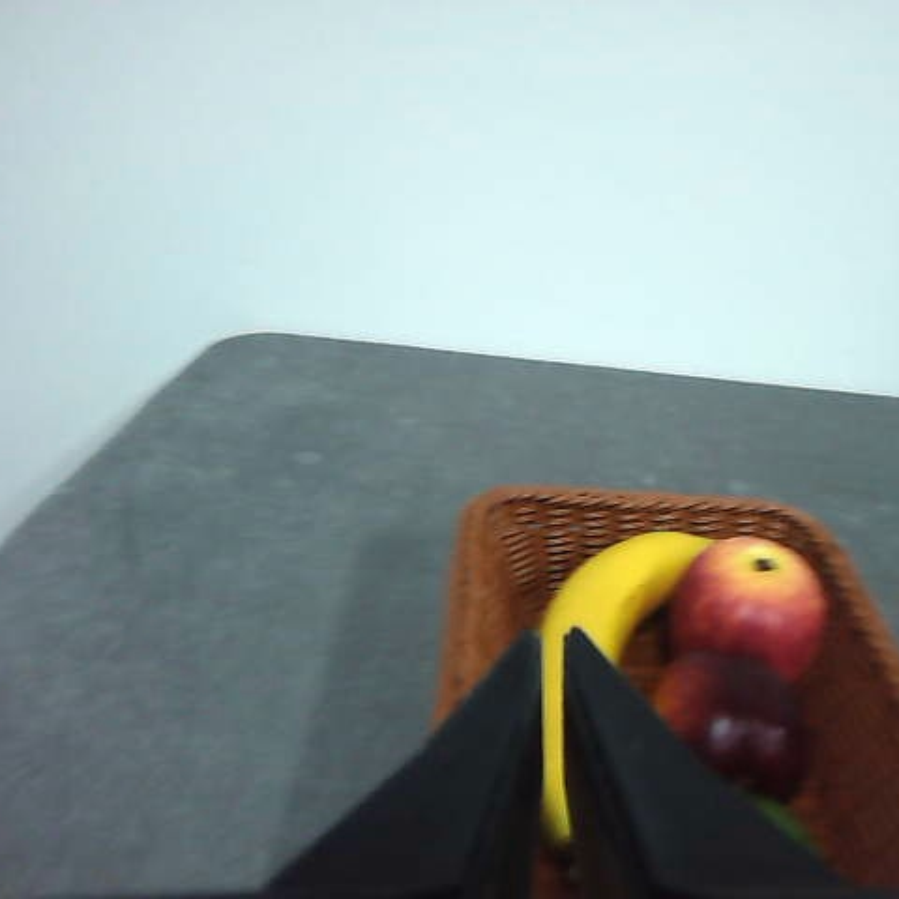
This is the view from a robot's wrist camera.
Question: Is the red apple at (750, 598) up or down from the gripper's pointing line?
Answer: Down

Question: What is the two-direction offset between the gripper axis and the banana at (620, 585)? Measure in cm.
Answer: Right 3.1 centimeters, down 13.0 centimeters

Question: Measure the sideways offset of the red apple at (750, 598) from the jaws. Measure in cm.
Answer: Right 8.5 centimeters

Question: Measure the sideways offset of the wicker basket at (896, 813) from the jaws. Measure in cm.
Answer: Right 12.8 centimeters

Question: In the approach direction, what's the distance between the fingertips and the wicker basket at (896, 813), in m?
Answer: About 0.148 meters

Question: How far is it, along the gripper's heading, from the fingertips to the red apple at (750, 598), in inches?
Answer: About 8.7 inches

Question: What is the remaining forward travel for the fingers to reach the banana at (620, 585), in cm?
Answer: About 25.0 centimeters

